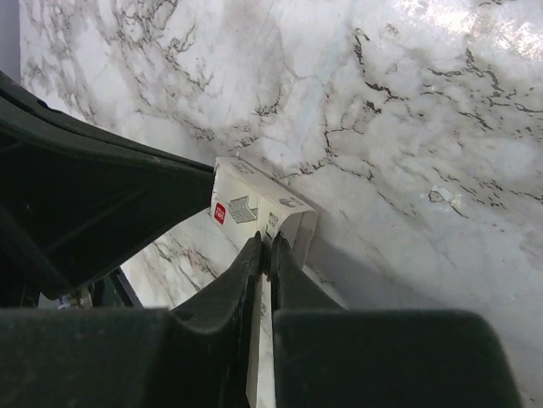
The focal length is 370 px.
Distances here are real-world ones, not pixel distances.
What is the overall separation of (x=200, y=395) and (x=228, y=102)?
0.15m

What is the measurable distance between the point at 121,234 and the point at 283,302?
10.3 cm

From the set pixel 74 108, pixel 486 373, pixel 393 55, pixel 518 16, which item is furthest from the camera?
pixel 74 108

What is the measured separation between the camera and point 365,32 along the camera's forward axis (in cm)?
12.4

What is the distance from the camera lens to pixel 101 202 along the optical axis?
149 millimetres

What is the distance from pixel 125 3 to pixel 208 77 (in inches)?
4.60

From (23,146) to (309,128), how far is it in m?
0.10

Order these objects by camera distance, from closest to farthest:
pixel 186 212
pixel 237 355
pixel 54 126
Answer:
pixel 237 355 → pixel 54 126 → pixel 186 212

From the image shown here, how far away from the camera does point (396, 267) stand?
12.7 cm

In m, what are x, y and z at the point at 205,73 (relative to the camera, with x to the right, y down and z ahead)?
(-0.035, -0.070, 0.196)

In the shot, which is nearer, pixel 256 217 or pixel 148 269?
pixel 256 217

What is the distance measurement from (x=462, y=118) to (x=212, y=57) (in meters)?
0.13

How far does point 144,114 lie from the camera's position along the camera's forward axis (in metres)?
0.26

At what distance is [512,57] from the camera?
0.09m

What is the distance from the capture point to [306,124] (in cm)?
14.9

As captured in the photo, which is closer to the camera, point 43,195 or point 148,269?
point 43,195

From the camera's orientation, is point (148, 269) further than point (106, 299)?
No

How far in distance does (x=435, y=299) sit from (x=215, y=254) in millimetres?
127

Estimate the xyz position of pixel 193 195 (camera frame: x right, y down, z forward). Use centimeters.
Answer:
(-3.6, -0.4, 17.3)

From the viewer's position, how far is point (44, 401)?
0.101ft

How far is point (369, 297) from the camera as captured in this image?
13.8 cm

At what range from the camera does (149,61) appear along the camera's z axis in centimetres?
24.1

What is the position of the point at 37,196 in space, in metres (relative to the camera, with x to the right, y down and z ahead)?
(-0.085, -0.003, 0.136)
